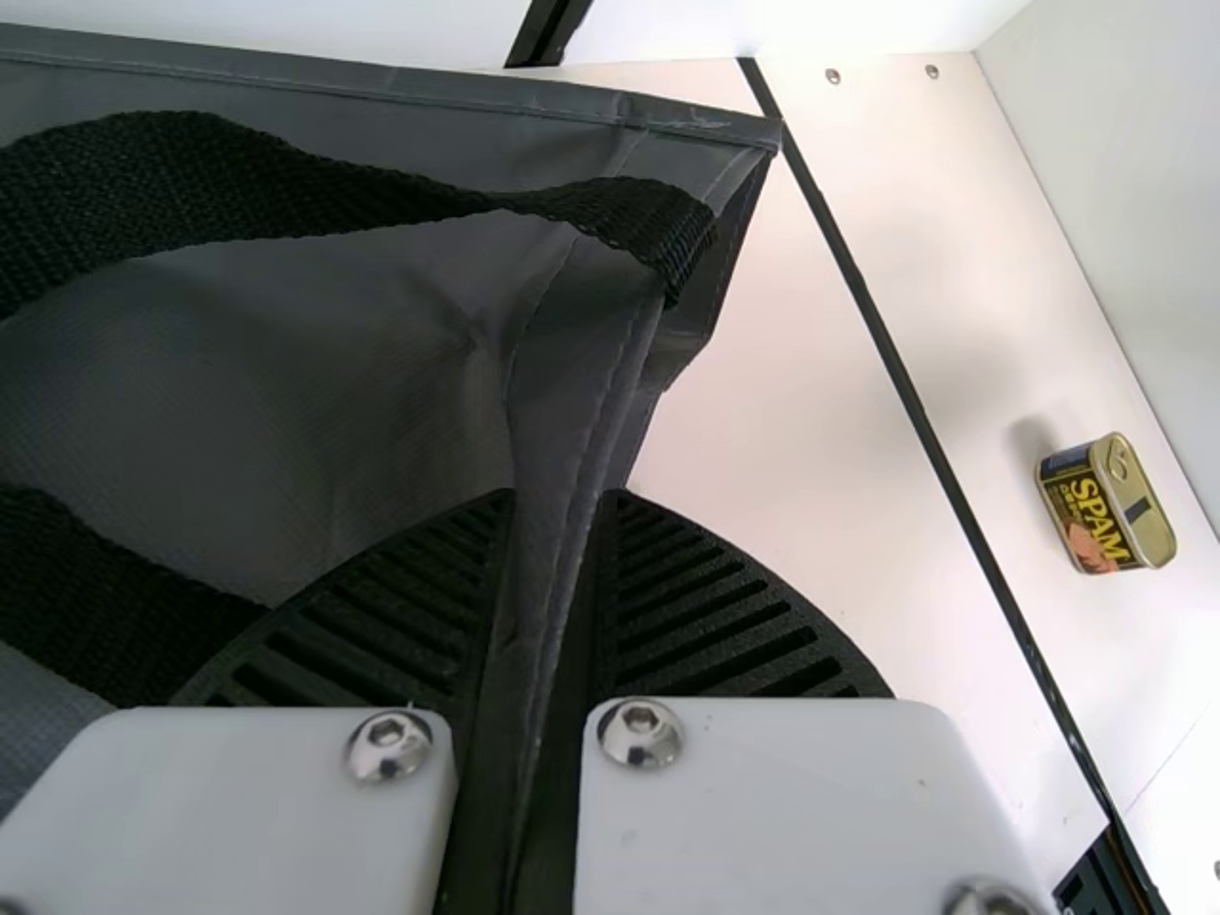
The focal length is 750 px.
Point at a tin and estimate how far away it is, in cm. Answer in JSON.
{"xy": [1106, 506], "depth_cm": 53.3}
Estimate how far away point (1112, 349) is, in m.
0.678
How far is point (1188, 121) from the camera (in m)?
0.594
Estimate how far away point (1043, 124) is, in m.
0.686
